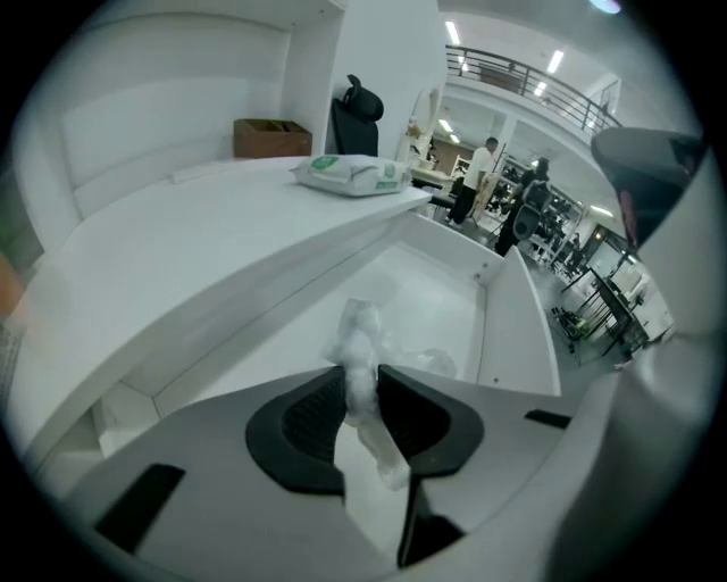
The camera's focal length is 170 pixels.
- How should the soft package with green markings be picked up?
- It should be grasped gently around its sides, so that the soft packaging is not crushed or torn.
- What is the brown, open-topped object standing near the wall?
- It appears to be a box.
- hey which is further back, the spot at pixel <293, 156> or the spot at pixel <356, 177>
- The spot at pixel <293, 156>.
- Which is closer to the camera if you compare the spot at pixel <450, 216> and the open white drawer located at <500, 331>?
- The open white drawer located at <500, 331>.
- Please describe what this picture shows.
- A gripper with black fingertips holds a crumpled, translucent white item over an open drawer in a white piece of furniture, while people stand in a large room in the background.
